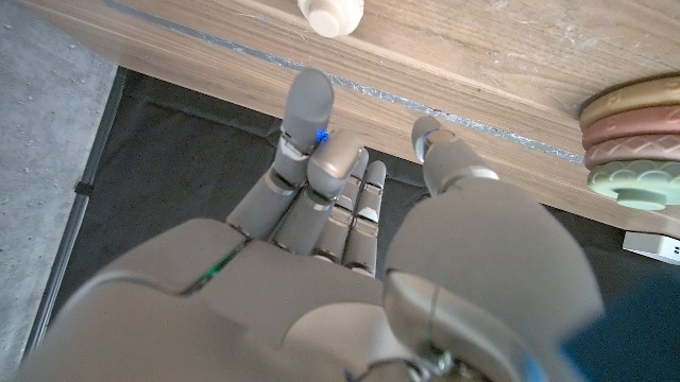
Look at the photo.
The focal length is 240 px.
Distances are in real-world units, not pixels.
Between point (111, 258) and point (81, 33), what's the distance?

roughly 0.40 metres

Let me know the depth of point (111, 258).

roughly 0.52 metres

How far is point (524, 101) from me, looking through this camera?

roughly 0.24 metres

Could you estimate how far point (541, 68) is from the camera?

roughly 0.19 metres

Depth reading at point (352, 86)?

roughly 0.31 metres

Tell me the distance from the viewpoint to point (81, 33).

roughly 0.41 metres

